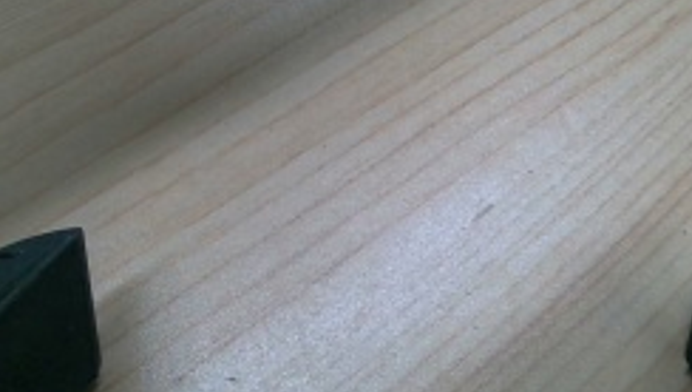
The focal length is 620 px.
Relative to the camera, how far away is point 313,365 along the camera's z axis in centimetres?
12.4

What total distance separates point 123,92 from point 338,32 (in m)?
0.058

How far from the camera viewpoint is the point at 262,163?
0.146 m

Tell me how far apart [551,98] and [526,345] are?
0.065 m

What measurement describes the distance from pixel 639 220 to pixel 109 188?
12.2cm

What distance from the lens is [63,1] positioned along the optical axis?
17.4 cm

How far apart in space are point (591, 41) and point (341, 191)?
0.081 meters

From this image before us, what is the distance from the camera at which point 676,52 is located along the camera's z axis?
16.6cm

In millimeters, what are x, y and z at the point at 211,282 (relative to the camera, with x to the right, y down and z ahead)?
(-29, 19, 132)

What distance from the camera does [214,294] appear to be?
13.1 cm

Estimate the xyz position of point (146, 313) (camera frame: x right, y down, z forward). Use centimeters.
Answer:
(-4.2, 2.5, 12.9)

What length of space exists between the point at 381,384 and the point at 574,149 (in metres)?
0.074

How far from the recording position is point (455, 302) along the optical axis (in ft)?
0.430

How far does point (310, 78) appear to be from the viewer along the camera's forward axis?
15.7cm

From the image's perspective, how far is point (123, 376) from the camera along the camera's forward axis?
0.122 meters

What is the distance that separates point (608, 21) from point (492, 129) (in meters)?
0.050

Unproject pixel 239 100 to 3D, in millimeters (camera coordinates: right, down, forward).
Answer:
(-27, -24, 156)

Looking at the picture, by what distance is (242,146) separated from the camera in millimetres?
147
